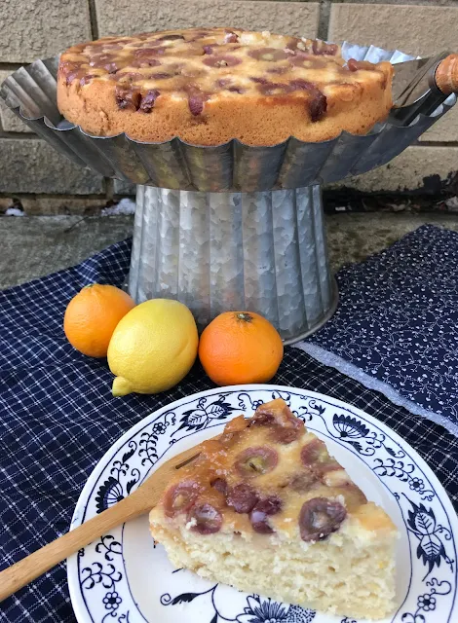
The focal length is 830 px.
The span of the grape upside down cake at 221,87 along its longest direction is 0.235 meters.
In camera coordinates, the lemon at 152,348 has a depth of 0.601 meters.
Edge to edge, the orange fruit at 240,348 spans 0.062 meters.
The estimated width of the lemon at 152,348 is 0.062 meters.
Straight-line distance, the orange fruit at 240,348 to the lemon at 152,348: 0.064 meters.
